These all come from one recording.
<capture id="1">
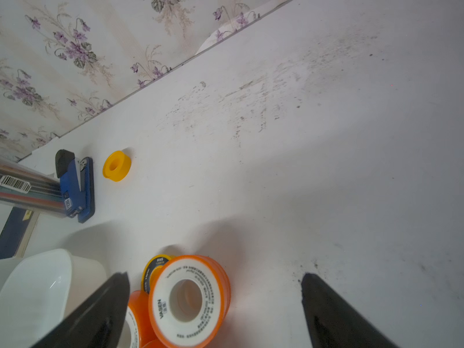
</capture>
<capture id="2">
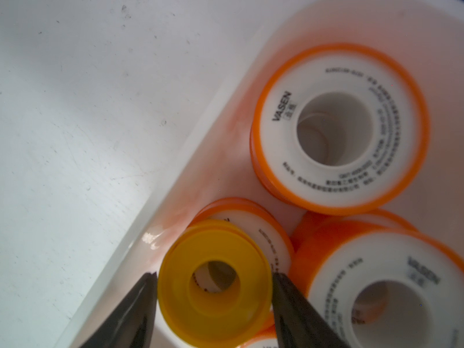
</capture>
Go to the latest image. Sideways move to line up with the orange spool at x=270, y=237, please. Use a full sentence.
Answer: Taken left-right from the claw, the orange spool at x=270, y=237 is located 3.1 centimeters to the right.
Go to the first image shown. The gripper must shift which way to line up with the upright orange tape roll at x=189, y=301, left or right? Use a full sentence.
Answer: With respect to the fingers, the upright orange tape roll at x=189, y=301 is located on the left.
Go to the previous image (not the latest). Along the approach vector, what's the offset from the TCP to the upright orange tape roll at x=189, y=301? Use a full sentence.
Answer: The upright orange tape roll at x=189, y=301 lies ahead of the gripper tips, along the gripper axis, by 6.5 centimeters.
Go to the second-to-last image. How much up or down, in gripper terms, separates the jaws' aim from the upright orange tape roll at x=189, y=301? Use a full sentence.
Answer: The up/down move of the end effector in its own frame that lines it up with the upright orange tape roll at x=189, y=301 is 11.8 centimeters down.
